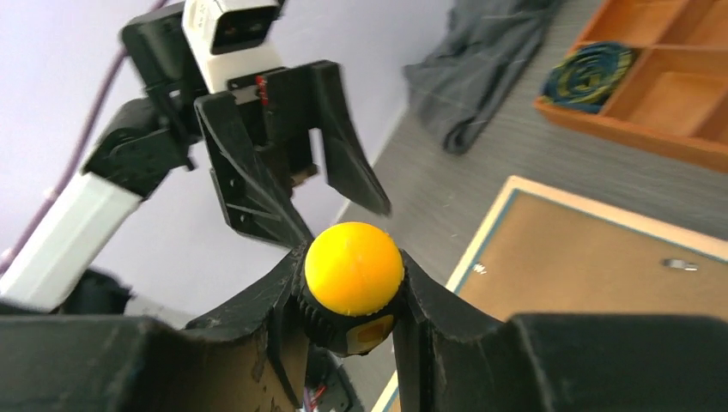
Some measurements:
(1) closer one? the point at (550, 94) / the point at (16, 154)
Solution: The point at (550, 94).
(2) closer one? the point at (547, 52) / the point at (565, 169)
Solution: The point at (565, 169).
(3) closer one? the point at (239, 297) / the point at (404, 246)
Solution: The point at (239, 297).
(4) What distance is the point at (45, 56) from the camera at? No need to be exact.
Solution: About 22 inches.
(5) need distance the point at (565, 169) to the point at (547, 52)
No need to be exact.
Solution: About 8 inches.
